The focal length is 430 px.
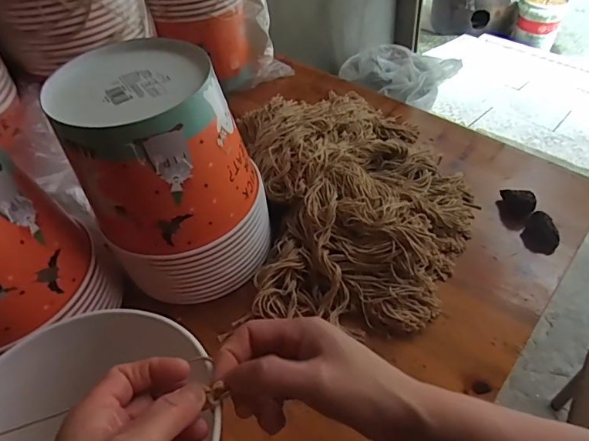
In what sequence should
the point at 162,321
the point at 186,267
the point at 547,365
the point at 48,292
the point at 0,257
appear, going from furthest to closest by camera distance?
1. the point at 547,365
2. the point at 186,267
3. the point at 48,292
4. the point at 0,257
5. the point at 162,321

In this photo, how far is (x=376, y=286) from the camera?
426 mm

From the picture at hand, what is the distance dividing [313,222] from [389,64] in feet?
2.96

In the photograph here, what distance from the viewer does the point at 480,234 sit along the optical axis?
48.1cm

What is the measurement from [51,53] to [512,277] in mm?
572

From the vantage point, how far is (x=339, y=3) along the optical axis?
50.32 inches

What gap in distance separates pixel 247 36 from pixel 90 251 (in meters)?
0.44

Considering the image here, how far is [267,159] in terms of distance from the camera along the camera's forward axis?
0.51 meters

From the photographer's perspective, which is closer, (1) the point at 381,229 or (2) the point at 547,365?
(1) the point at 381,229

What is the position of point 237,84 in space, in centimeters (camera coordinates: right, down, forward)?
(-8.9, -22.0, 72.0)

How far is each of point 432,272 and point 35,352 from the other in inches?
13.72

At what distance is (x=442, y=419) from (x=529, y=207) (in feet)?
1.05

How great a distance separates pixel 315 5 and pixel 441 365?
109.1 centimetres

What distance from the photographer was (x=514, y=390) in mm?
998

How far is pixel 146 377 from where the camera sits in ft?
0.88

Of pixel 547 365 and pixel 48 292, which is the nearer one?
pixel 48 292

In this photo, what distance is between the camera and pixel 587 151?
1628mm

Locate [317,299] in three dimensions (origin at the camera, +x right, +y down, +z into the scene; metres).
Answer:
(0.025, 0.080, 0.436)

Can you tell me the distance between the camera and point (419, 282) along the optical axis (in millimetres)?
419

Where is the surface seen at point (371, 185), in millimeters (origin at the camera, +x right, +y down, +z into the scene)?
(88, -39, 477)

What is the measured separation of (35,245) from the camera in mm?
371

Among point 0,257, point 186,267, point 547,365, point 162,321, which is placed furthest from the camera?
point 547,365

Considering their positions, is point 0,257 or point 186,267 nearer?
point 0,257
